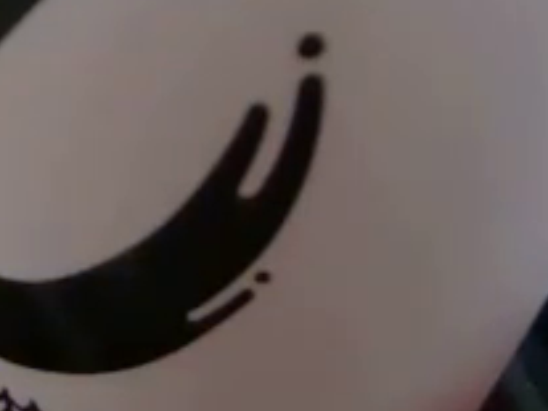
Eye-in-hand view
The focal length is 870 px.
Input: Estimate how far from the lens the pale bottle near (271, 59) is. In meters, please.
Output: approximately 0.050 m
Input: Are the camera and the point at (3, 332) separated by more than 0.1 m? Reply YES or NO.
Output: NO
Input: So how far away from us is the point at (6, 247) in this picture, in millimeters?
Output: approximately 59 mm
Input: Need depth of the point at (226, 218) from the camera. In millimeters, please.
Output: approximately 57 mm
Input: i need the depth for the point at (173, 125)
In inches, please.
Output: approximately 2.1 in
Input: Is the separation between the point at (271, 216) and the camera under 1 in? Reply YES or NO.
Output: NO
